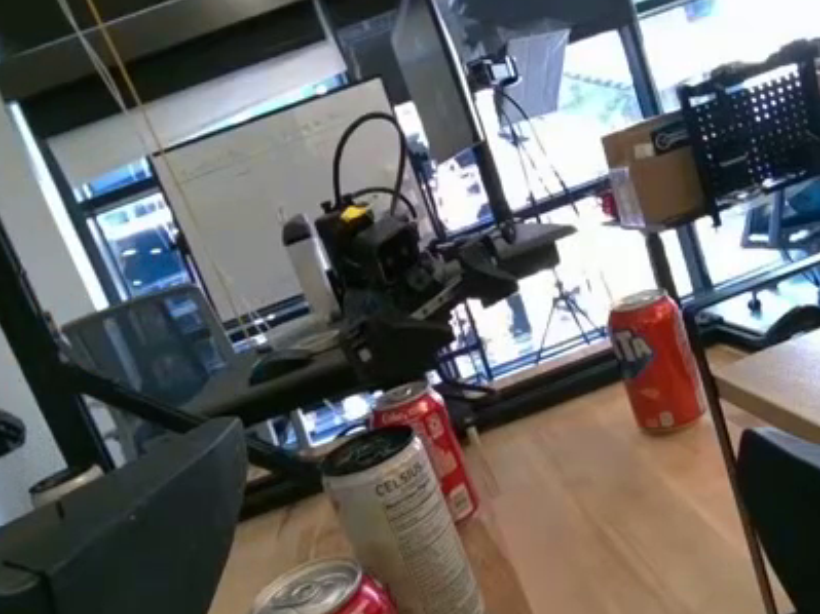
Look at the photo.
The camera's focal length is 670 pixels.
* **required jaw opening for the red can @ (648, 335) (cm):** 6.1
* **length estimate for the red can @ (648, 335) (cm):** 12.6
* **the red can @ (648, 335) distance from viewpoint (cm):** 59.2
